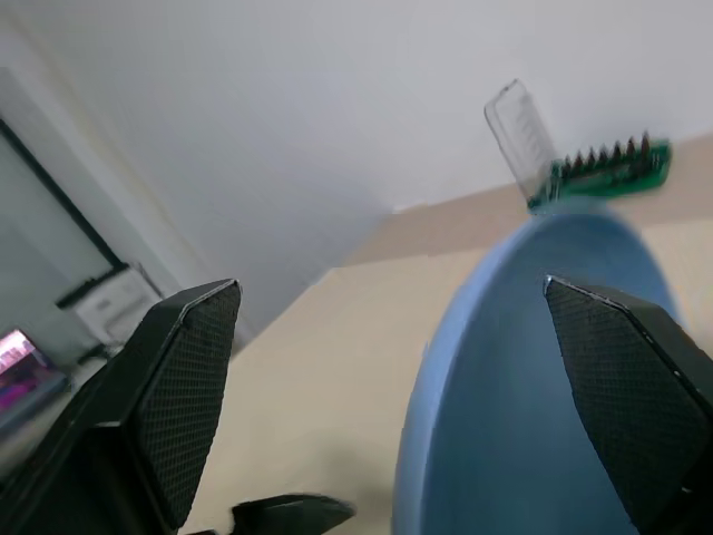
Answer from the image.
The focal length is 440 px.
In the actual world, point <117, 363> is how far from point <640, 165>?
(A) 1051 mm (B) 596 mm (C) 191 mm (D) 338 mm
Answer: (B)
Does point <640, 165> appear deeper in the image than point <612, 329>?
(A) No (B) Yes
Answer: (B)
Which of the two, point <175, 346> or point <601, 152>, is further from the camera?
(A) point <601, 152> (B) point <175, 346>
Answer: (A)
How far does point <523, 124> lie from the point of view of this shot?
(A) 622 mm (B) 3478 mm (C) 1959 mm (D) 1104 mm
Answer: (A)
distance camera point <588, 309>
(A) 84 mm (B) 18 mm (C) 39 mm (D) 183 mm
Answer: (A)
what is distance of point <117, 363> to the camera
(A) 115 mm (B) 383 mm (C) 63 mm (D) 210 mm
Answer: (C)
